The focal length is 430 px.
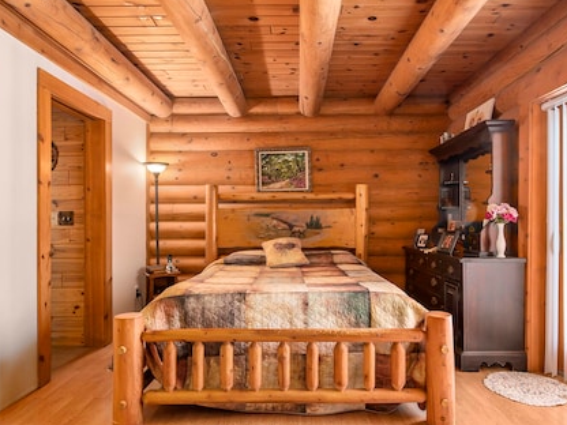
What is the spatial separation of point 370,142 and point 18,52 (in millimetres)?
3323

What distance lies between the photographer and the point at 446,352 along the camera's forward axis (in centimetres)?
215

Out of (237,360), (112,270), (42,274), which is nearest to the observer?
(237,360)

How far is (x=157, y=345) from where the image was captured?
2.39 meters

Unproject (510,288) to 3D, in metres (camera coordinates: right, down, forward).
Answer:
(1.67, 0.56, 3.15)

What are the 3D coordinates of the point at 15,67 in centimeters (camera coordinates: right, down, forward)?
(-164, -89, 269)

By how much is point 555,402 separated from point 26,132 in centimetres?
365

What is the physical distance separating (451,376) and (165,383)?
149 cm

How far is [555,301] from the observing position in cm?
295

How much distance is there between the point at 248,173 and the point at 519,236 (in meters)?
2.76

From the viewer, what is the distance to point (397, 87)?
383 centimetres

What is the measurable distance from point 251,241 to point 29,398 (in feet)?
7.70

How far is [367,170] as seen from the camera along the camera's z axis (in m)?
4.76

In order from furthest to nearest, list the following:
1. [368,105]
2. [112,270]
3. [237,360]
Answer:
1. [368,105]
2. [112,270]
3. [237,360]

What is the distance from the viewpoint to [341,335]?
2219 mm

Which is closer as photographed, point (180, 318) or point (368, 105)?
point (180, 318)

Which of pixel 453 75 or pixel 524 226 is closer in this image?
pixel 524 226

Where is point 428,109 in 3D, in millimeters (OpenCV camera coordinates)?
(1587, -1120, 4717)

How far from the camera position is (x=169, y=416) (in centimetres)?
240

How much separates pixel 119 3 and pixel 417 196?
3.40 meters

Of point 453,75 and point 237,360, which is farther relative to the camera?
point 453,75

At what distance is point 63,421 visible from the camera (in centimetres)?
236

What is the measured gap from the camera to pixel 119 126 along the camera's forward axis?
420 cm
